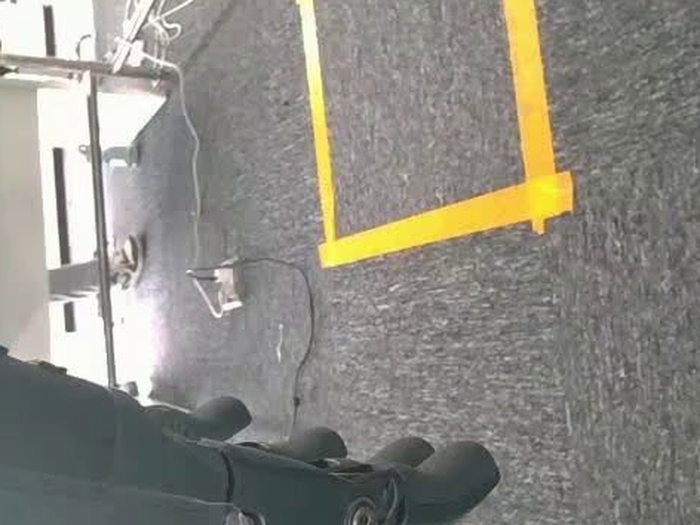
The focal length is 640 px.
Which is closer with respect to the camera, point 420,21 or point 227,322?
point 420,21

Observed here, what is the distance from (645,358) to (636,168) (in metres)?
0.131

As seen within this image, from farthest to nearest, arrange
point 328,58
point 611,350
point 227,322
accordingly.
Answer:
point 227,322 → point 328,58 → point 611,350

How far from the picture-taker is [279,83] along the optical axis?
89.0 cm

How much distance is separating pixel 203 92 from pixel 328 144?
450mm

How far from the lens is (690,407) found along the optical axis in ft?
1.391

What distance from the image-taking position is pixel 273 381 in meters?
0.949

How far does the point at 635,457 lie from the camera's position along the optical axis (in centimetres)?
45.9

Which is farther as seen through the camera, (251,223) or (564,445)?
(251,223)

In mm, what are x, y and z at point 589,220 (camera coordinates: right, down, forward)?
(176, -31, 483)

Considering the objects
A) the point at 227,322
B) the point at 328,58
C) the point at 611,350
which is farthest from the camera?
the point at 227,322

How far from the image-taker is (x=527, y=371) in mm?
539

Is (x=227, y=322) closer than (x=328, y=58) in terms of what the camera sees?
No

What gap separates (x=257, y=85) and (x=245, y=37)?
0.087 m

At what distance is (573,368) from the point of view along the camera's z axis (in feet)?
1.643

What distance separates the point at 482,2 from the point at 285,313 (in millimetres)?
503

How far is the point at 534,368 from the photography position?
53.3 centimetres

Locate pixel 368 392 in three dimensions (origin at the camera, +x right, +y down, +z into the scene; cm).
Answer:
(2.0, 15.0, 73.8)

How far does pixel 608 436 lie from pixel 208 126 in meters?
0.871

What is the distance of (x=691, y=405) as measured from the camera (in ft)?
1.387

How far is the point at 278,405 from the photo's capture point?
0.940 meters

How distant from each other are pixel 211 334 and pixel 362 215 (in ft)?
1.755

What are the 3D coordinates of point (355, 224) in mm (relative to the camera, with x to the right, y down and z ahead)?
(5, -44, 749)
